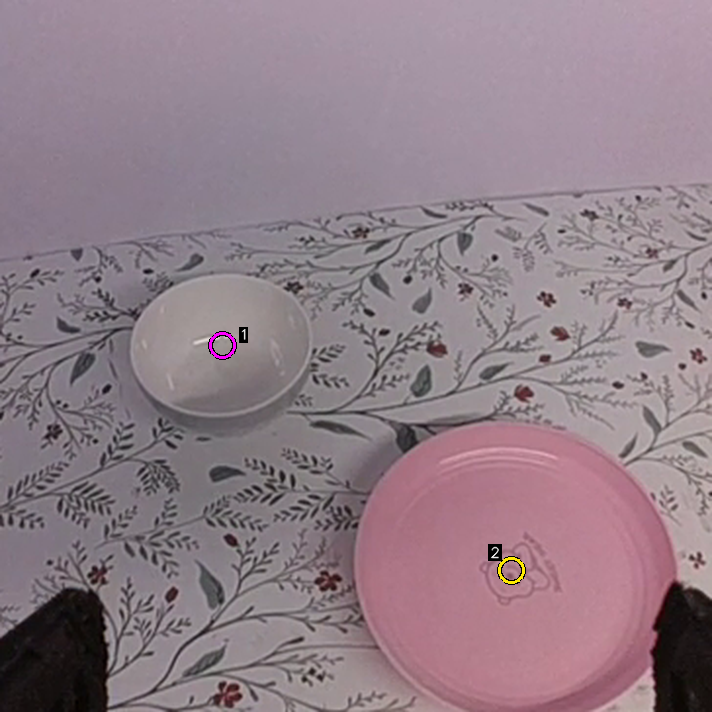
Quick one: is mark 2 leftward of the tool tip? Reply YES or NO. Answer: NO.
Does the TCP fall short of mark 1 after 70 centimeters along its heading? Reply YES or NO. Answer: NO.
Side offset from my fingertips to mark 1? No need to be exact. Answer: Left: 11 centimeters.
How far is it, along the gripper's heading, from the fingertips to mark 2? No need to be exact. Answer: ~20 centimeters.
